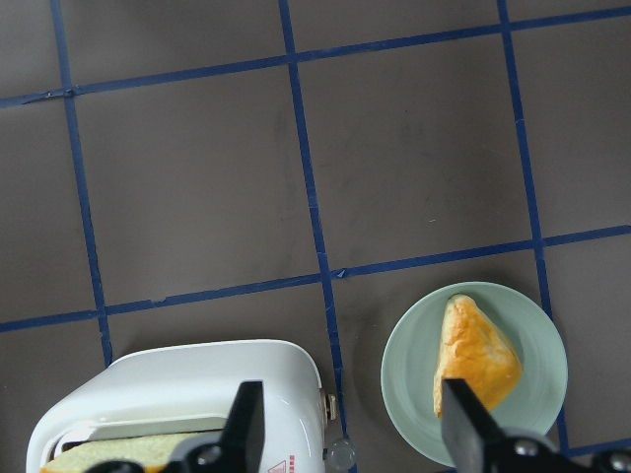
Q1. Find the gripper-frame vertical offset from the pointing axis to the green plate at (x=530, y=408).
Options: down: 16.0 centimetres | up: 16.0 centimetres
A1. down: 16.0 centimetres

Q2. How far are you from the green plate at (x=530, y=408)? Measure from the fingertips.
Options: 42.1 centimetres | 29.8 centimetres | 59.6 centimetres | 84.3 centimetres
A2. 42.1 centimetres

